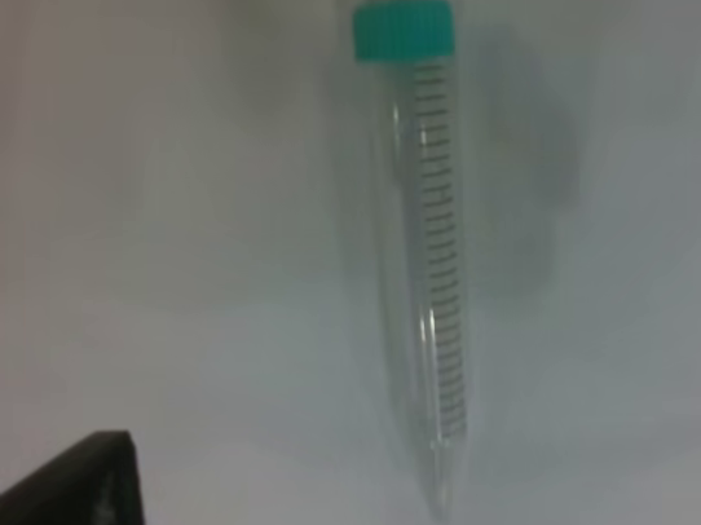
does the tube near (420, 270) fall within 4 cm of gripper tips
True or false?
false
